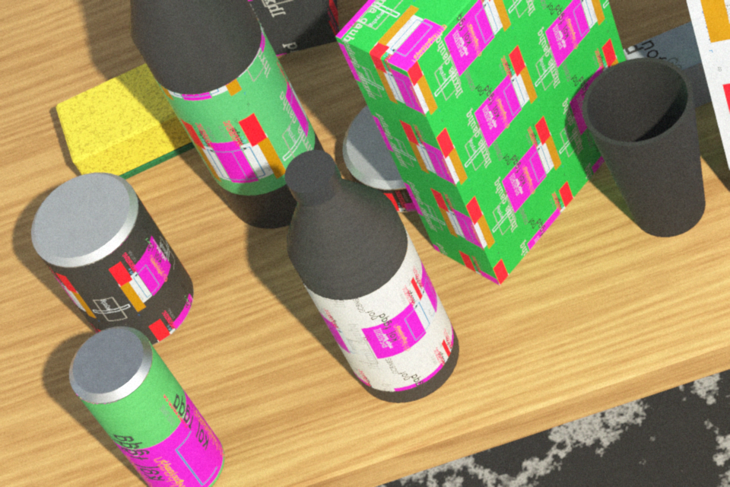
Of the sponge at [122, 125] and the bottle at [368, 282], the one sitting further away is the sponge.
In the depth comparison of the surface at [403, 197] and the surface at [350, 233], the closer one is the surface at [350, 233].
In this image, the depth of the surface at [136, 259] is roughly 1.32 m.
Along the camera's viewing axis, the can at [112, 256] is 1.30 m out.
The surface at [410, 126] is at a depth of 1.22 m.
As the crow flies, the can at [112, 256] to the surface at [350, 233] is 0.20 m.
Looking through the camera, the surface at [200, 418] is about 1.28 m away.
Seen from the camera, the surface at [333, 461] lies at a depth of 1.29 m.
